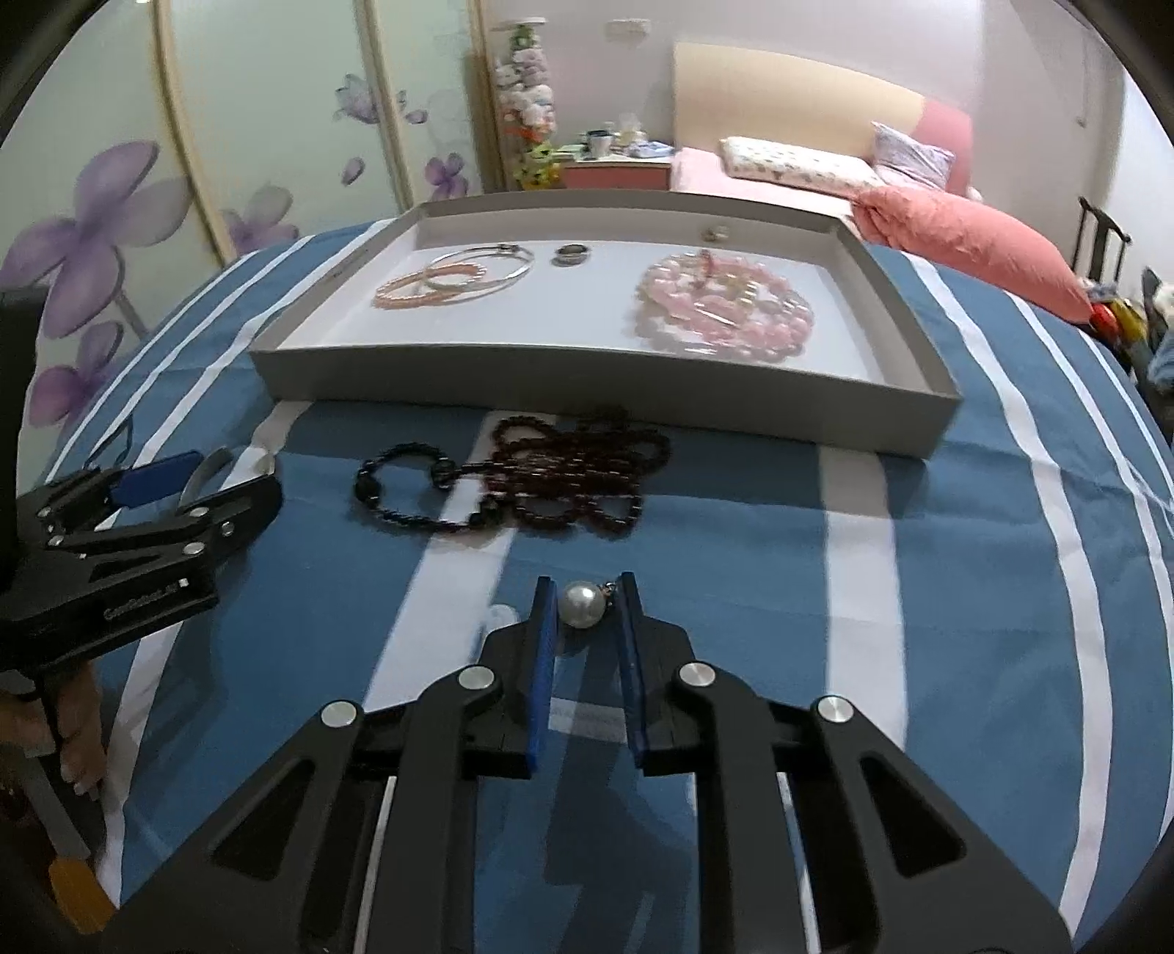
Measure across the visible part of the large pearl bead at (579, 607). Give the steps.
Real size: about 1.4 cm
Edge pixels: (569, 625), (594, 583)
Apparent size = sqrt((594 - 569)^2 + (625 - 583)^2) = 49 px
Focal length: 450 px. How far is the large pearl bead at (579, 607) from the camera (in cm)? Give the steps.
Depth = focal length * real size / apparent size = 450 * 1.4 / 49 = 12.9 cm
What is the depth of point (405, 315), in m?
0.244
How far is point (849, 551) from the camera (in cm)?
13.2
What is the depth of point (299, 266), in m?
0.353
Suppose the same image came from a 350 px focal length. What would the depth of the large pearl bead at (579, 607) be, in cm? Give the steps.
Depth = focal length * real size / apparent size = 350 * 1.4 / 49 = 10.0 cm
